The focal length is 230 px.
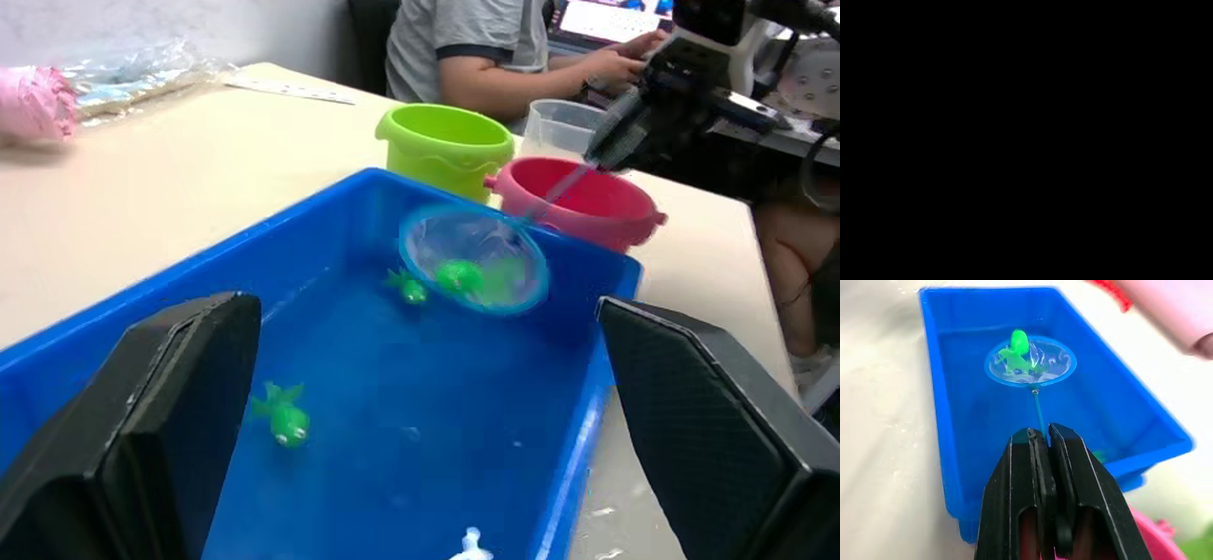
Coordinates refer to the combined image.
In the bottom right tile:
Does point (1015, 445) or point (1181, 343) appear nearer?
point (1015, 445)

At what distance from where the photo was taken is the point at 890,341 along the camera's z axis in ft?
1.114

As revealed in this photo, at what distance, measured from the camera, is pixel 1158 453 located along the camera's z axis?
0.176m

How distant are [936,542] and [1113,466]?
159mm

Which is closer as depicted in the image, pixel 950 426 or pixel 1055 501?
pixel 1055 501

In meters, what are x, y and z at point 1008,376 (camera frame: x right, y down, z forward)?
(-0.015, -0.034, 0.186)

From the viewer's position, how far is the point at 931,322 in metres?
0.254

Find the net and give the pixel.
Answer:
[1030, 360]

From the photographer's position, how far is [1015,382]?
183 millimetres

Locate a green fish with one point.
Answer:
(1016, 350)

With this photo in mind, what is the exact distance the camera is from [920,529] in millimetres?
196

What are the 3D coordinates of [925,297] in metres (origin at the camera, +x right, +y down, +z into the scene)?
(-0.126, -0.149, 0.281)

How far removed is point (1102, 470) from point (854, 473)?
0.795ft

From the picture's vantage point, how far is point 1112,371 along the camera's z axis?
24.3 centimetres

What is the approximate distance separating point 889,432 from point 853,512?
84mm

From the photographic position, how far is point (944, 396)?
7.42 inches

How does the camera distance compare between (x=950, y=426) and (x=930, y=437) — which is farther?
(x=930, y=437)

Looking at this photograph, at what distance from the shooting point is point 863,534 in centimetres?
18.7

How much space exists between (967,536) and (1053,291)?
325mm
